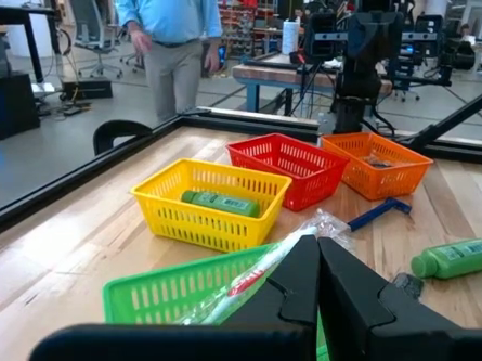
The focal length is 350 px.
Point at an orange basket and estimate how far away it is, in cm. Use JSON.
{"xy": [379, 183], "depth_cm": 49.9}
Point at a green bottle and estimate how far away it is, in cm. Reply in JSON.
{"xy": [448, 260], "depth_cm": 36.0}
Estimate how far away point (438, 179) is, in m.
0.621
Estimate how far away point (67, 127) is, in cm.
322.1
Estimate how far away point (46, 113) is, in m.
3.443
